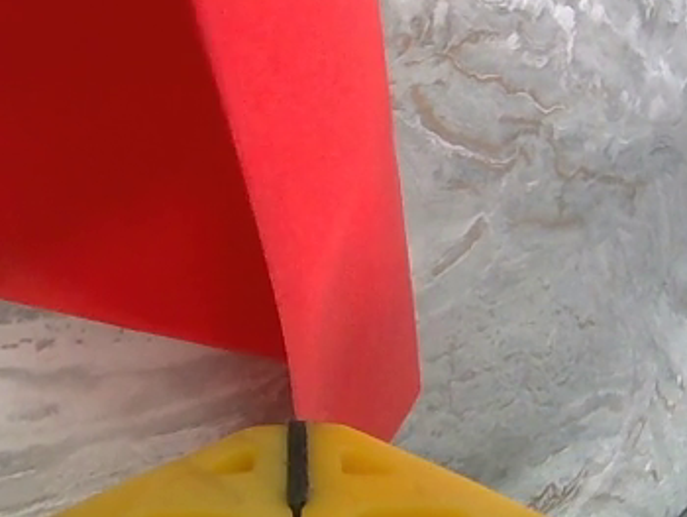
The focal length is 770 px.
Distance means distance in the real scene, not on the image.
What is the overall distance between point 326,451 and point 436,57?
12.4cm

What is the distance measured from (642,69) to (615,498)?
182 mm

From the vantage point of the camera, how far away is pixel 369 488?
0.075m

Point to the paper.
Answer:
(138,0)

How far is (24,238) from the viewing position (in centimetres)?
10.2

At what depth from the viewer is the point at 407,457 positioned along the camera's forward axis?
83mm

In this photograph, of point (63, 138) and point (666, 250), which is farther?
point (666, 250)

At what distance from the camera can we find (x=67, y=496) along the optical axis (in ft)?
0.456

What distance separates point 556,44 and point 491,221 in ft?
0.180

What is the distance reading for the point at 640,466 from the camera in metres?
0.358

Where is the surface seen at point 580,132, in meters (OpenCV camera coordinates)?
(0.074, -0.040, 0.244)

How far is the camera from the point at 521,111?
0.216 m

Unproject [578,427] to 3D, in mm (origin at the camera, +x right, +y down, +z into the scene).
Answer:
(86, 61, 297)

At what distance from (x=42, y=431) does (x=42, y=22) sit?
0.078 meters

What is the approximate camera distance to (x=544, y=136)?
22.9 cm

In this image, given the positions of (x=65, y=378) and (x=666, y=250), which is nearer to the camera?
(x=65, y=378)

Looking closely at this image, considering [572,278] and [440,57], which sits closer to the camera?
[440,57]

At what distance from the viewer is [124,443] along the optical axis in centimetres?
14.5
